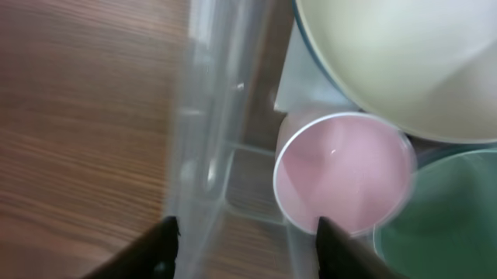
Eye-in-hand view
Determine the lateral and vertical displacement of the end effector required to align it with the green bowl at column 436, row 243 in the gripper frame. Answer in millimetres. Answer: right: 172 mm; down: 114 mm
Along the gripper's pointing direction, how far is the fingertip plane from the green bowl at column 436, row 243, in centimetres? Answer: 9.3 cm
